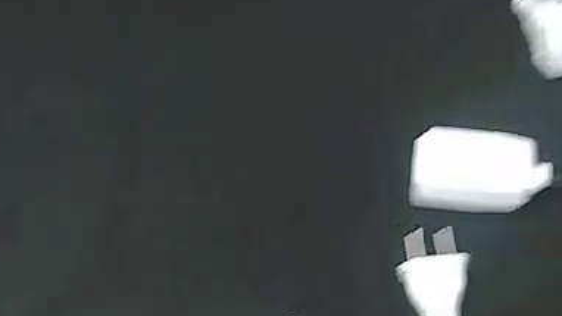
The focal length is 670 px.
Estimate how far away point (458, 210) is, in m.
0.286
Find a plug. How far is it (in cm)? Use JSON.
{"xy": [437, 293], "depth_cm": 26.3}
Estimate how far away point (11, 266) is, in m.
0.284
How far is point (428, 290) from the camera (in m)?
0.264
